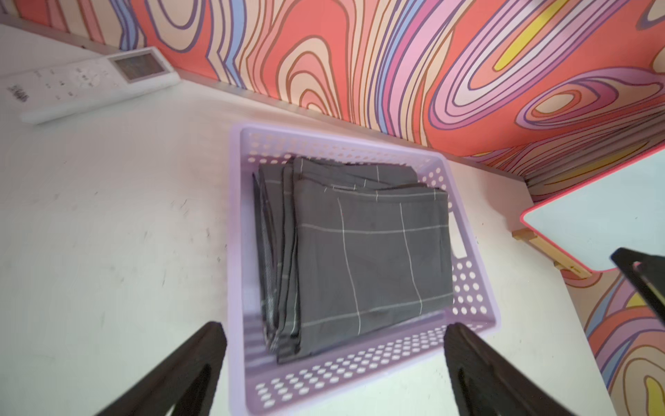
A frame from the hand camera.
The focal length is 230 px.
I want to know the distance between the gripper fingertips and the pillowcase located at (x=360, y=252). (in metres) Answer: around 0.201 m
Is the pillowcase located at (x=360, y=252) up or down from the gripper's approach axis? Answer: down
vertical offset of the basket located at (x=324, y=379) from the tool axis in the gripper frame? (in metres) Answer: down 0.149 m
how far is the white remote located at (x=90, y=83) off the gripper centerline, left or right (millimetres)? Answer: left 273 mm
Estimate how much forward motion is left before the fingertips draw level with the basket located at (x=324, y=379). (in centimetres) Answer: around 6.4 cm
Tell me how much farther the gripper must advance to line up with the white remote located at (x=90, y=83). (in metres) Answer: around 0.229 m
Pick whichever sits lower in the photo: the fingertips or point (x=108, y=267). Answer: the fingertips
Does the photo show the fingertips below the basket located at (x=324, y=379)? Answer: no
